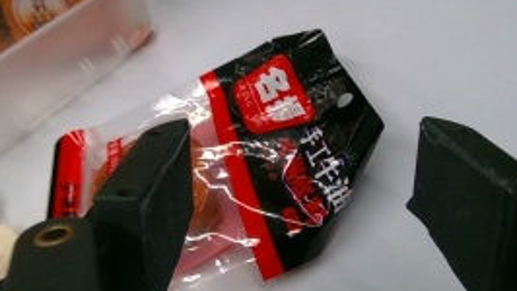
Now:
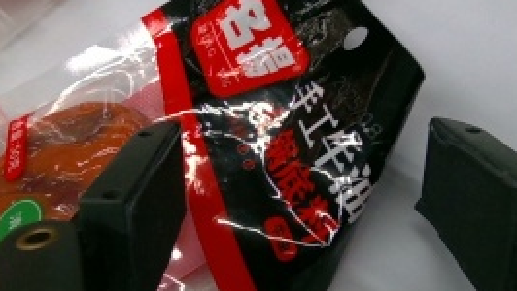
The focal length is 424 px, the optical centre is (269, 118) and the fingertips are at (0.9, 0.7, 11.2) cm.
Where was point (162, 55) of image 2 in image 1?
[213, 103]
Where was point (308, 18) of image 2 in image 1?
[315, 84]
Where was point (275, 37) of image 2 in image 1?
[292, 96]
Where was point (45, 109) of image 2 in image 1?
[132, 135]
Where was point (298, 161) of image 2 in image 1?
[305, 175]
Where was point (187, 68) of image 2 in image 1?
[231, 114]
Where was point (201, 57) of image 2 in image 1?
[241, 106]
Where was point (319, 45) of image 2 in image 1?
[322, 103]
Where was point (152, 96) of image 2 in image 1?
[207, 130]
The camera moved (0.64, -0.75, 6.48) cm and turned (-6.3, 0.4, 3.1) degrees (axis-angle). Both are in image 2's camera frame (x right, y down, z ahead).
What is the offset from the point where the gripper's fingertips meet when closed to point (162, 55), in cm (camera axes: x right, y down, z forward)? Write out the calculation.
Same point in image 1: (213, 103)
Lens distortion: small
Without the rotation = (213, 103) rotated by (6.3, -0.4, -3.1) degrees = (207, 59)
Disparity in x = 207 - 162 = 45 px
Pixels from centre = 207 - 269 = -62 px
Depth = (focal length × move right - pixels from centre × move ahead) / disparity = (424 × 0.64 - (-62) × 6.48) / 45 = (271.36 - (-401.76)) / 45 = 673.12 / 45 = 15.0 cm
Right of the camera = (x - centre x) × depth / focal length = (162 - 269) × 15.0 / 424 = -3.8 cm
Down from the camera = (y - centre y) × depth / focal length = (55 - 118) × 15.0 / 424 = -2.2 cm
From the fingertips = (right, down, depth) - fingertips = (-3.8, -2.2, 15.0) - (0.9, 0.7, 11.2) = (-4.7, -2.9, 3.8) cm
Between the fingers? no
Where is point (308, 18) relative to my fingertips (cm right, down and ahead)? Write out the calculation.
Same point in image 1: (315, 84)
Lens distortion: small
Without the rotation = (315, 84) rotated by (6.3, -0.4, -3.1) degrees = (309, 34)
Disparity in y = 34 - 18 = 16 px
Pixels from centre = 34 - 118 = -84 px
Depth = (focal length × move down - pixels from centre × move ahead) / disparity = (424 × (-0.75) - (-84) × 6.48) / 16 = (-318 - (-544.32)) / 16 = 226.32 / 16 = 14.1 cm
Right of the camera = (x - centre x) × depth / focal length = (308 - 269) × 14.1 / 424 = 1.3 cm
Down from the camera = (y - centre y) × depth / focal length = (18 - 118) × 14.1 / 424 = -3.3 cm
From the fingertips = (right, down, depth) - fingertips = (1.3, -3.3, 14.1) - (0.9, 0.7, 11.2) = (0.4, -4.0, 2.9) cm
Between the fingers? no
